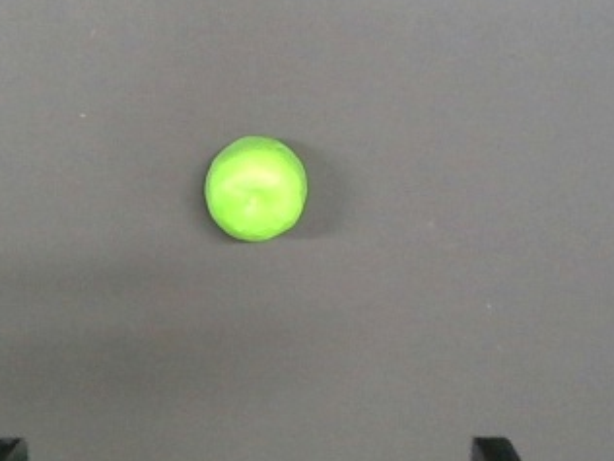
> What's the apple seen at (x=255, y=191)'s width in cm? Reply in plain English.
It's about 8 centimetres across.
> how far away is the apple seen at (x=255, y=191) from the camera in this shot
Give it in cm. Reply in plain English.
Around 54 centimetres.
